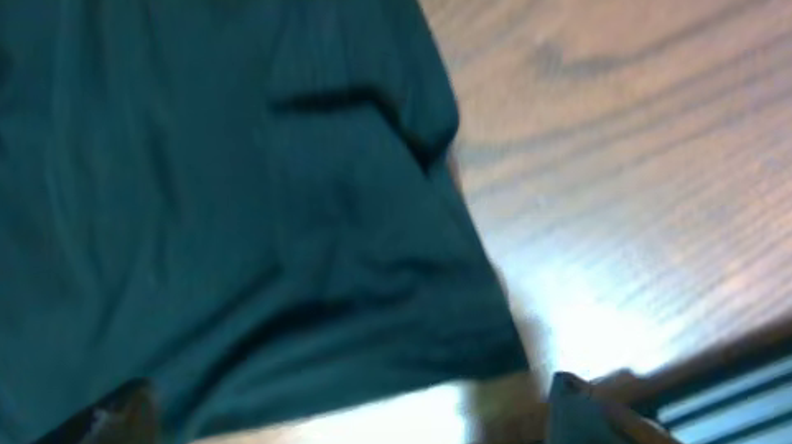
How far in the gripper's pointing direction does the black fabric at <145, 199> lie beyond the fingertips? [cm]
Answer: 26.5
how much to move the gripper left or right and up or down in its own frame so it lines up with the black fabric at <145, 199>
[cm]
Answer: left by 14.0, down by 6.5
